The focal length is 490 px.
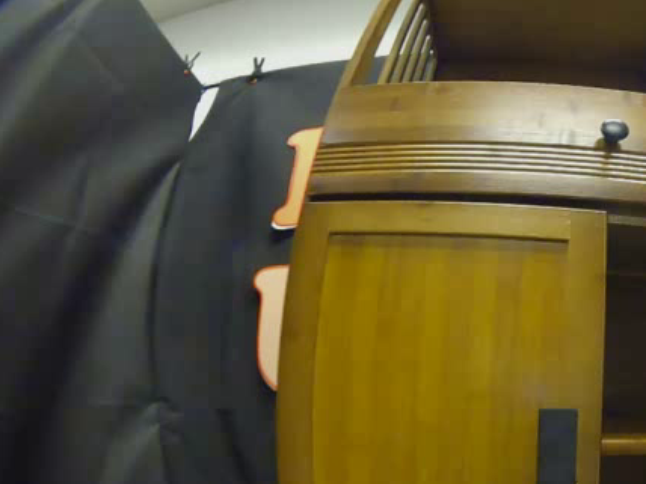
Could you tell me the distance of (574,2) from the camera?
69.8 centimetres

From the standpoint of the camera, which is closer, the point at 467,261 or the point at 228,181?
the point at 467,261

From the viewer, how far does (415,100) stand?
49.5cm

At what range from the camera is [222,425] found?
1.13m

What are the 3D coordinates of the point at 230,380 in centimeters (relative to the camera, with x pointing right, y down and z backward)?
(-24.7, 35.2, -114.2)

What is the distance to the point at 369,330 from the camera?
41.0 cm

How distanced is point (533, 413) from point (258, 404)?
0.86m

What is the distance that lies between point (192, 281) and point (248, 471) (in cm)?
52.9

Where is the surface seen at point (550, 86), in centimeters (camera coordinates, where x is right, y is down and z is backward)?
(21.2, -19.6, -45.1)

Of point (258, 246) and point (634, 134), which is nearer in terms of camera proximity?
point (634, 134)

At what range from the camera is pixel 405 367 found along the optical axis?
1.276 feet

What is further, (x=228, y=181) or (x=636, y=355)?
(x=228, y=181)

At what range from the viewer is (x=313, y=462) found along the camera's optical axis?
15.33 inches

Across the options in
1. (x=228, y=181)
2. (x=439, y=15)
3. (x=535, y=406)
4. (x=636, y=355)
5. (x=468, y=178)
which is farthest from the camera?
(x=228, y=181)

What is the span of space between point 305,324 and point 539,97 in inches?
13.30

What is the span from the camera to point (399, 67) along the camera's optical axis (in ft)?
2.39

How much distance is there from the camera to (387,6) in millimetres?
629

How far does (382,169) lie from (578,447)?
33.8 cm

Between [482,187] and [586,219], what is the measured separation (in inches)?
3.91

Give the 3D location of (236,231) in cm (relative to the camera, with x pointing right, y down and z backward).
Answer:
(-22.6, -3.9, -123.4)

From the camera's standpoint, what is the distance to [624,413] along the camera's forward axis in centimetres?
60.1

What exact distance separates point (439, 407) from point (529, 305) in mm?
124

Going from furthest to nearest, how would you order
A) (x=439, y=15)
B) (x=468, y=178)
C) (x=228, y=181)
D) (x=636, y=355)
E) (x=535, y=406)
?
(x=228, y=181) → (x=439, y=15) → (x=636, y=355) → (x=468, y=178) → (x=535, y=406)
